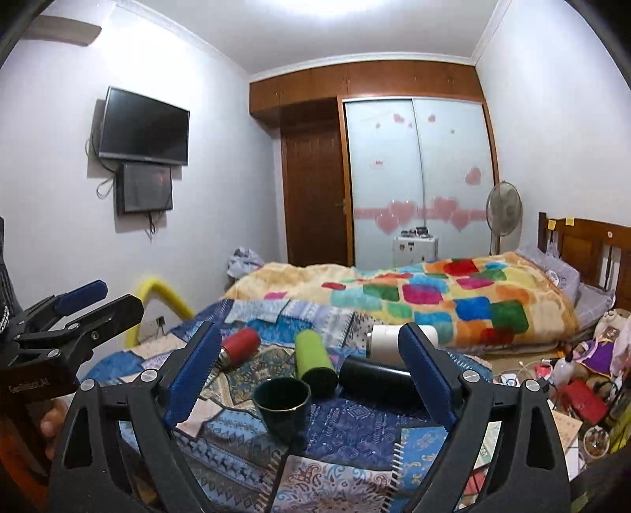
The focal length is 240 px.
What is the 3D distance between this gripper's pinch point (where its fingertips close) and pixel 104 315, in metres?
0.117

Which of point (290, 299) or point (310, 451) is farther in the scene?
point (290, 299)

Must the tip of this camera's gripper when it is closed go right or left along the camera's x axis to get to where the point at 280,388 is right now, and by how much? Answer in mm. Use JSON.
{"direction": "left", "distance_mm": 38}

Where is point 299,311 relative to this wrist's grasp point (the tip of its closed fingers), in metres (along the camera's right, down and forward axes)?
(-0.029, 0.123, 0.655)

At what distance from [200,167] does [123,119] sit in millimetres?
842

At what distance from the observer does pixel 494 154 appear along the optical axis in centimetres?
169.0

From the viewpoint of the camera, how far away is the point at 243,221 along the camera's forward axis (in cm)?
237.2

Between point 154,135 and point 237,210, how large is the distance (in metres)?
1.182

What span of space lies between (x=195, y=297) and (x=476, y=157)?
2.773 meters

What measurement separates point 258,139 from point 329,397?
2.868 metres

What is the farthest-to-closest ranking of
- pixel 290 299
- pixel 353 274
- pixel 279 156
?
pixel 279 156
pixel 353 274
pixel 290 299

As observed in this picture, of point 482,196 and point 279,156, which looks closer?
point 482,196

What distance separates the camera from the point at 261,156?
2.706 m

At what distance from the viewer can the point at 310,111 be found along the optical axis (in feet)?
8.026

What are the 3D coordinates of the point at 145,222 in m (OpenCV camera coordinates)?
(-1.002, -0.244, 1.245)

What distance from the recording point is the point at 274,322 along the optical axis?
2.543 feet

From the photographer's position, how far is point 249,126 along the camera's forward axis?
2.379m

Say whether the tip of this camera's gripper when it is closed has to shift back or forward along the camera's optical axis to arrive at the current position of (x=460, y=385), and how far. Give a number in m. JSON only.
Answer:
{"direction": "back", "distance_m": 0.063}

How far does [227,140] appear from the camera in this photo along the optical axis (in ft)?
6.639

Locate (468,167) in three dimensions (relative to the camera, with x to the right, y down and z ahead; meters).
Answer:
(1.522, -0.896, 1.833)

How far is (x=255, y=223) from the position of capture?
259.8 centimetres

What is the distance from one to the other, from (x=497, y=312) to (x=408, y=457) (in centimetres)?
71.5

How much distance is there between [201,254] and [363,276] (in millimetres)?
1241

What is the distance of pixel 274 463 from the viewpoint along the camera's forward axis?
0.232 meters

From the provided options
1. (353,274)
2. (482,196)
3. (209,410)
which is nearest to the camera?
(209,410)

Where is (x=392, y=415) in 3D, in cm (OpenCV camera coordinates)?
(13.0, 23.7, 30.7)
